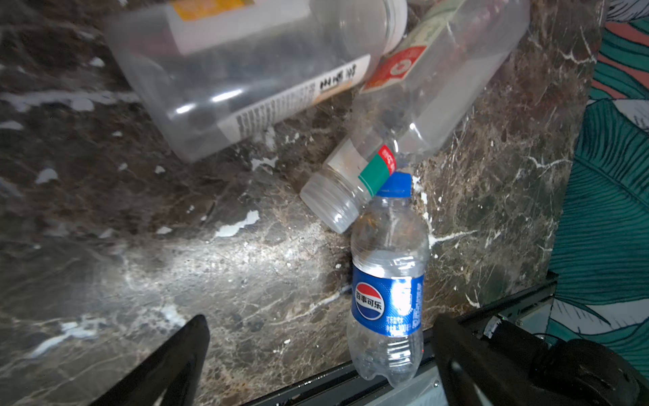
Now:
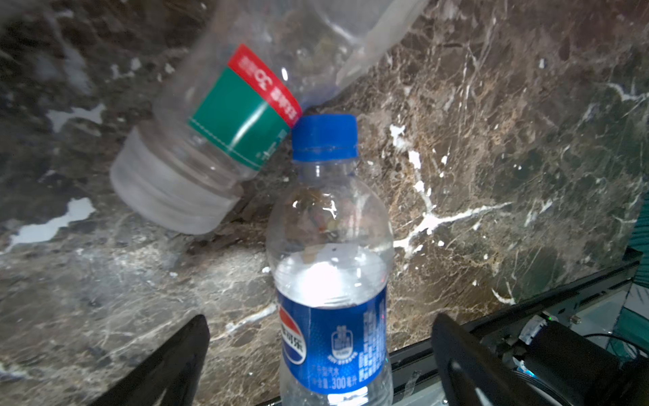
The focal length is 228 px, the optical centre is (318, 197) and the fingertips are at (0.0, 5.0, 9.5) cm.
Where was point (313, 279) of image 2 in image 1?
[386, 264]
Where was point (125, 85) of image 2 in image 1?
[289, 147]
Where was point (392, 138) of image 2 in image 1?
[413, 183]
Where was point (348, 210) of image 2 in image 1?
[404, 225]
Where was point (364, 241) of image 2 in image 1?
[411, 244]
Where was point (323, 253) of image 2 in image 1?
[392, 248]
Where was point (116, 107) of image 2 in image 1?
[283, 158]
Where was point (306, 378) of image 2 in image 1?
[382, 327]
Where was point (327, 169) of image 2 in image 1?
[394, 202]
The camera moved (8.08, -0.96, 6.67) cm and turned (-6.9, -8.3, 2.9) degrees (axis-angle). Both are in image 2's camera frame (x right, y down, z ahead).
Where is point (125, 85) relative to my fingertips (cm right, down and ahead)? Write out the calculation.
Same point in image 1: (289, 147)
Lens distortion: small
Without the rotation = (289, 147) rotated by (6.9, 8.3, -2.9) degrees = (319, 119)
Disparity in x = 319 - 125 = 194 px
Pixels from centre = 319 - 318 = 1 px
Depth = (focal length × move right - pixels from centre × move ahead) / disparity = (228 × 8.08 - 1 × 6.67) / 194 = (1842.24 - 6.67) / 194 = 1835.57 / 194 = 9.5 cm
Right of the camera ≈ -8.1 cm
Down from the camera ≈ -4.3 cm
From the fingertips = (right, down, depth) - fingertips = (-8.1, -4.3, 9.5) - (0.0, 5.0, 9.5) = (-8.1, -9.3, 0.0) cm
Between the fingers? no
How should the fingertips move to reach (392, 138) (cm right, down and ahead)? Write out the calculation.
Same point in image 1: (413, 183)
Lens distortion: small
Without the rotation = (413, 183) rotated by (6.9, 8.3, -2.9) degrees = (455, 147)
Disparity in x = 455 - 392 = 63 px
Pixels from centre = 455 - 318 = 137 px
Depth = (focal length × move right - pixels from centre × move ahead) / disparity = (228 × 8.08 - 137 × 6.67) / 63 = (1842.24 - 913.79) / 63 = 928.45 / 63 = 14.7 cm
Right of the camera ≈ 4.7 cm
Down from the camera ≈ -3.6 cm
From the fingertips = (right, down, depth) - fingertips = (4.7, -3.6, 14.7) - (0.0, 5.0, 9.5) = (4.7, -8.6, 5.2) cm
Between the fingers? no
